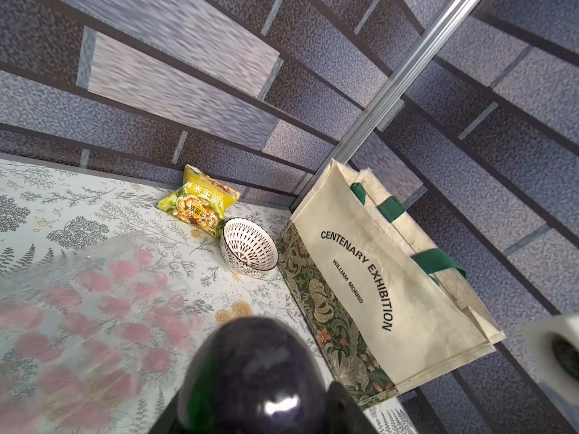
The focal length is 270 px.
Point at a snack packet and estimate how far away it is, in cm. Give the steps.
Location: (198, 202)
Endpoints: (187, 222), (211, 177)
Span in pixels = √((211 − 187)² + (222 − 177)²) = 51 px
Real span ≈ 9.5 cm
Depth = focal length × real span / span in pixels = 270 × 9.5 / 51 = 50.3 cm
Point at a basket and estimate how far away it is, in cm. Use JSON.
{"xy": [249, 250], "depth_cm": 53.0}
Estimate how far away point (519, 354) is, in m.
0.452
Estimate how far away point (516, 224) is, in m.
0.465
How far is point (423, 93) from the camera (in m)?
0.594
